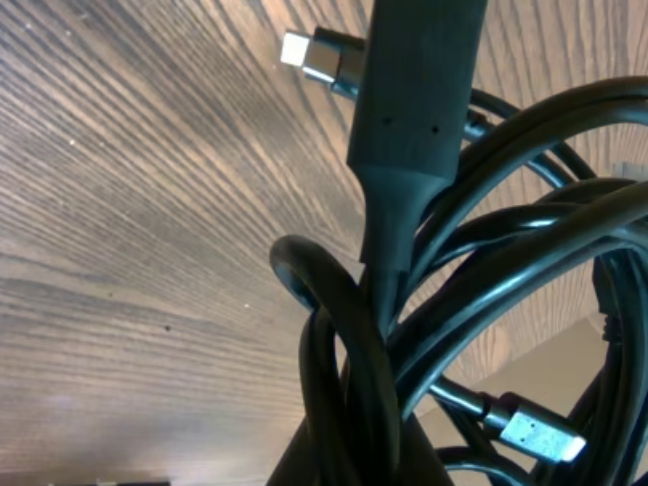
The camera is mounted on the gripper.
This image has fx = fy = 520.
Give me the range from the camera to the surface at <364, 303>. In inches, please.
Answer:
3.2 in
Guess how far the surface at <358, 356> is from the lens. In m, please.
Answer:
0.077 m
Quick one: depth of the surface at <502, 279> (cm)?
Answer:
8.1 cm
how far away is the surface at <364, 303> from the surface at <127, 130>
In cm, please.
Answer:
13.6 cm
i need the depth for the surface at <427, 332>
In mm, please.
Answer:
83 mm
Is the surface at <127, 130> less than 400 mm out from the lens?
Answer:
yes
